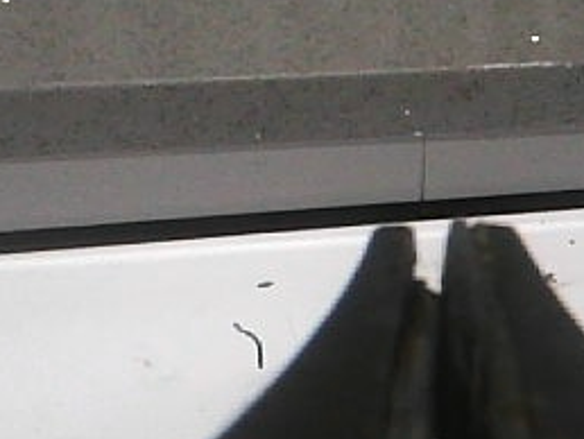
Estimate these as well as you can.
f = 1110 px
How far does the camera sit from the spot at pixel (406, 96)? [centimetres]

~57.7 cm.

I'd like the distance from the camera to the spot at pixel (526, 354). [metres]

~0.089 m.

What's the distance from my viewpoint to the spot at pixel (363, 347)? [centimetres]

~9.3 cm.

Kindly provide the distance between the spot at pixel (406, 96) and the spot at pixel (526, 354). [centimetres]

~49.5 cm.

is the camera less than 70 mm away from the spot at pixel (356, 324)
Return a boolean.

False

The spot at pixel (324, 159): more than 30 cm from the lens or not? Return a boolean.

True

